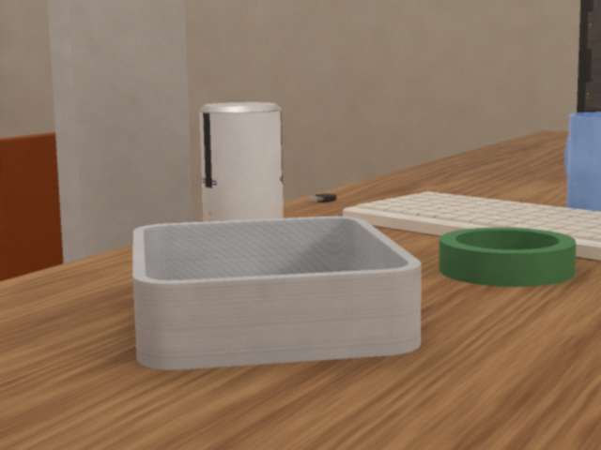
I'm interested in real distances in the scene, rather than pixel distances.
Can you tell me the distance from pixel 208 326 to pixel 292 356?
4.9 cm

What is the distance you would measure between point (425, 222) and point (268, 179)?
16.7 cm

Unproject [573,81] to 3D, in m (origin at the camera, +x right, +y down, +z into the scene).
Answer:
(1.326, -0.701, 4.754)

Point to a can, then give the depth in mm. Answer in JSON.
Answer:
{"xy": [241, 161], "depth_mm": 768}

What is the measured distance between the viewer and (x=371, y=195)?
1.108 meters

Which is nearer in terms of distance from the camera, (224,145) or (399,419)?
(399,419)

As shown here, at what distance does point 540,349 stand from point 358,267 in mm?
172

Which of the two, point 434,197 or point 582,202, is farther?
point 434,197

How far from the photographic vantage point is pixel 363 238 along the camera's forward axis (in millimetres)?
661

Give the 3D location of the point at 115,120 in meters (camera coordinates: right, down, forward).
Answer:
(-0.415, -0.236, 2.201)

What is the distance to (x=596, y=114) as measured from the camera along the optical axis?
0.948 meters

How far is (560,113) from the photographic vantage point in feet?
15.629

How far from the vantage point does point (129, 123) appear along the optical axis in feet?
7.353

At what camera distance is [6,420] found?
1.479 ft

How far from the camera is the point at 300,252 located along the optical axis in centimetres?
69.7

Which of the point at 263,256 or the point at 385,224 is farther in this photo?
the point at 385,224

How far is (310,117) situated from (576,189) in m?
3.539

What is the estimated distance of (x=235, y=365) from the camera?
1.714 ft

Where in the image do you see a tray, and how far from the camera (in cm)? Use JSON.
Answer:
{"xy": [271, 303], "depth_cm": 52.0}
